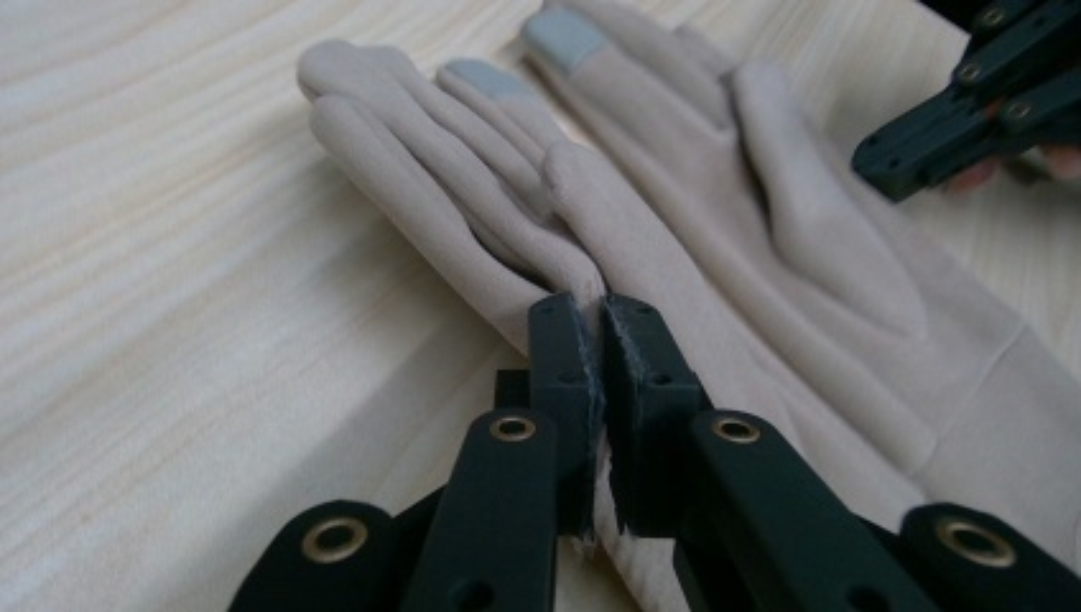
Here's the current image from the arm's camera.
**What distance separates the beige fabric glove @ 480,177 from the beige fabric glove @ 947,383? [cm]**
16.0

